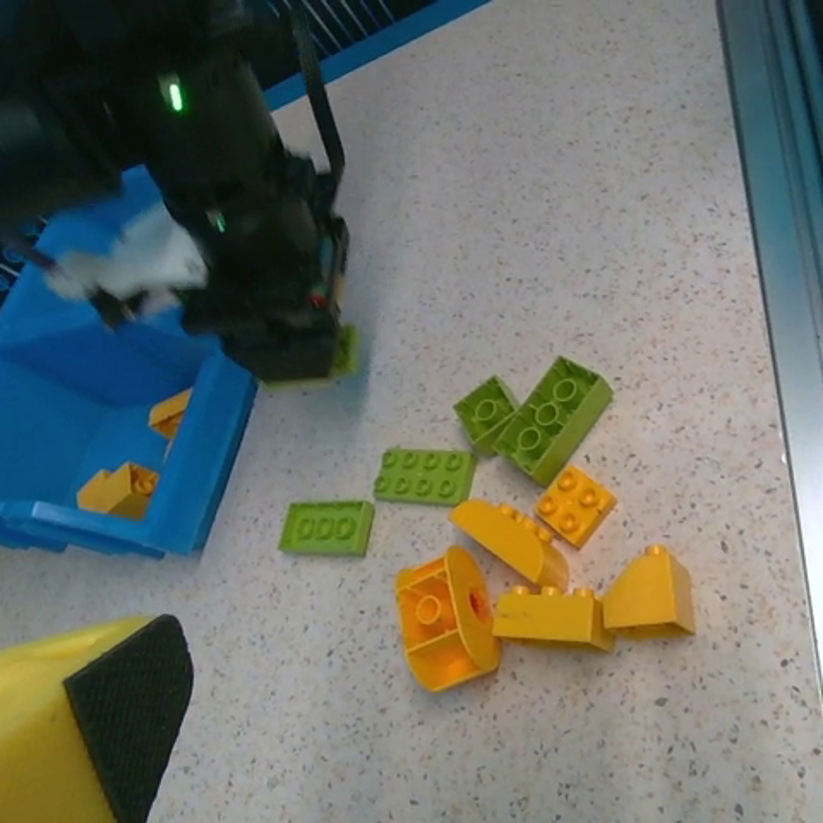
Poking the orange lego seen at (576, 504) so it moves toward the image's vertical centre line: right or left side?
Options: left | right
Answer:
right
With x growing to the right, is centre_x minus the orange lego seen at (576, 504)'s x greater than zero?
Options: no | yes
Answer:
no
